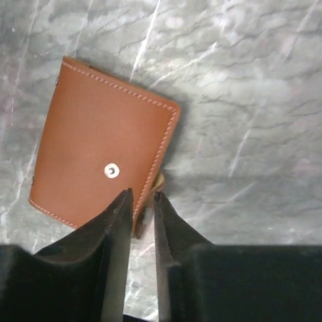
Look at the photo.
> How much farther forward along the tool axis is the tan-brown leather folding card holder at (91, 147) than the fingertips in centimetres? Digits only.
3.9
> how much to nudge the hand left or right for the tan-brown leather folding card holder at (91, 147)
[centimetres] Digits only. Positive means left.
3.3
